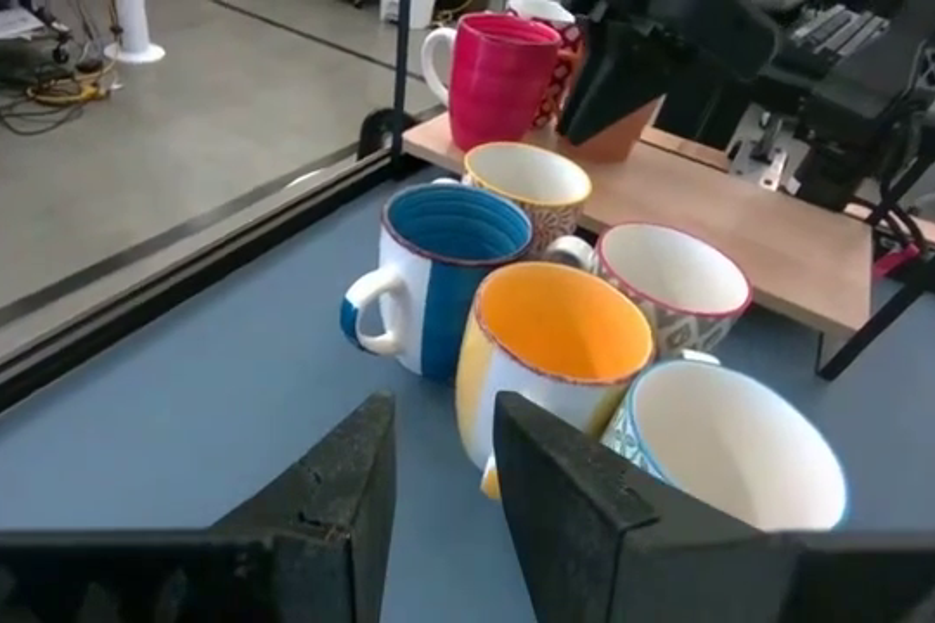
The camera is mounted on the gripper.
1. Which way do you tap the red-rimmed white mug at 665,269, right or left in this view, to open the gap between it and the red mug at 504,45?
Right
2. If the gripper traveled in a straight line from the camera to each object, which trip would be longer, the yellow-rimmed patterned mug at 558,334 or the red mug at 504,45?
The red mug
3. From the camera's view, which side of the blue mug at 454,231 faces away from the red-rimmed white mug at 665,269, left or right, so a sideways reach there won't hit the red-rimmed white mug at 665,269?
Left
